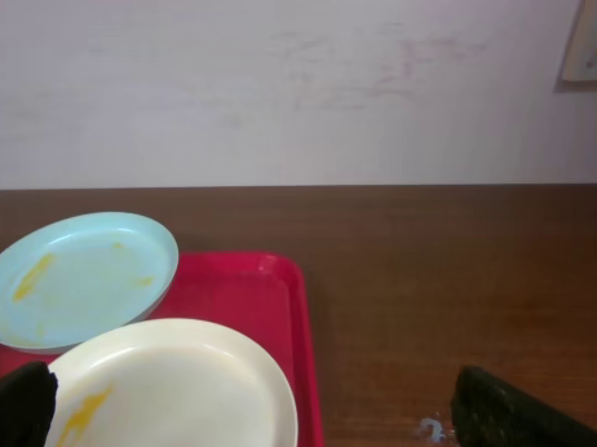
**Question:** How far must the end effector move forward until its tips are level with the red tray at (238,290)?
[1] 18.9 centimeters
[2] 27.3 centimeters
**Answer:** 2

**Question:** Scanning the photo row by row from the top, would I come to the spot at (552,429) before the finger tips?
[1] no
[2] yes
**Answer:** 1

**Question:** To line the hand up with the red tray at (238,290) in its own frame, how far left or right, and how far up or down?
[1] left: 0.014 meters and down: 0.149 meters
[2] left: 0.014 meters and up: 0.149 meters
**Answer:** 1

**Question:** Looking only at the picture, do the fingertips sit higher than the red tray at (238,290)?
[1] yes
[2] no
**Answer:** 2

